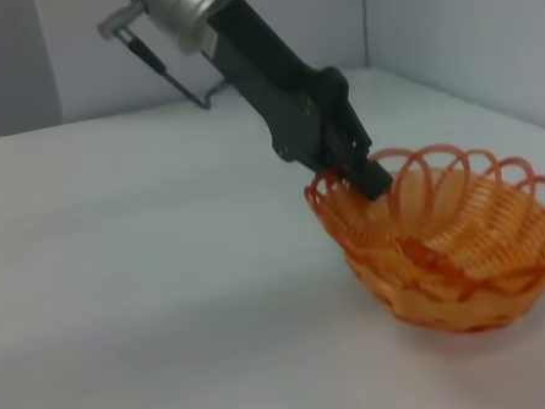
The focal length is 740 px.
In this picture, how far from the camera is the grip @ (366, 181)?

Around 46.0 cm

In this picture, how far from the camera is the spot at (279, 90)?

Around 43.4 cm

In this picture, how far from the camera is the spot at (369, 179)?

Around 46.0 cm

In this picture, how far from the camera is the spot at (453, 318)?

Around 39.1 cm

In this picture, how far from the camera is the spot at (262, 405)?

Around 39.0 cm

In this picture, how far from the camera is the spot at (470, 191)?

Around 47.2 cm

